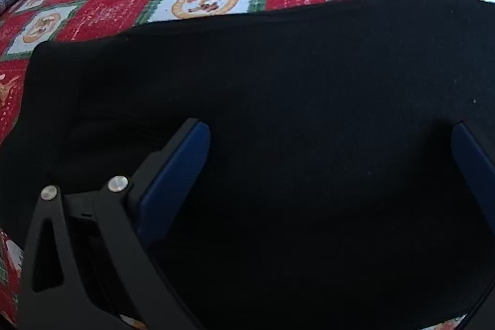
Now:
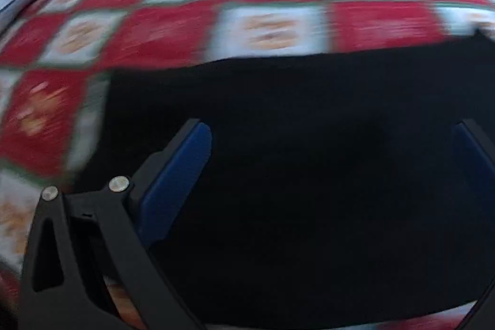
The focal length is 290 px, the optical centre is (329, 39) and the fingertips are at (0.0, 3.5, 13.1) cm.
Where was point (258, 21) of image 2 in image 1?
out of view
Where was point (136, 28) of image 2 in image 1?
[85, 14]
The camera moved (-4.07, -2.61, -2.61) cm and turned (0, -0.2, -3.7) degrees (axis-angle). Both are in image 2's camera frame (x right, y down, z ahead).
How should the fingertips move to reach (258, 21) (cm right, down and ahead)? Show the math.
Same point in image 1: out of view, so can't triangulate
Depth ≈ 23.3 cm
Right of the camera = (x - centre x) × depth / focal length = (258 - 329) × 23.3 / 290 = -5.7 cm
Down from the camera = (y - centre y) × depth / focal length = (21 - 39) × 23.3 / 290 = -1.4 cm
Offset = (right, down, depth) - fingertips = (-5.7, -1.4, 23.3) - (0.0, 3.5, 13.1) = (-5.7, -4.9, 10.2) cm
Between the fingers? no
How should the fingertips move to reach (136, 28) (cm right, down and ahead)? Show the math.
Same point in image 1: (85, 14)
Lens distortion: too large to triangulate
Depth ≈ 21.8 cm
Right of the camera ≈ -17.3 cm
Down from the camera ≈ -0.9 cm
Offset = (right, down, depth) - fingertips = (-17.3, -0.9, 21.8) - (0.0, 3.5, 13.1) = (-17.3, -4.4, 8.7) cm
Between the fingers? no
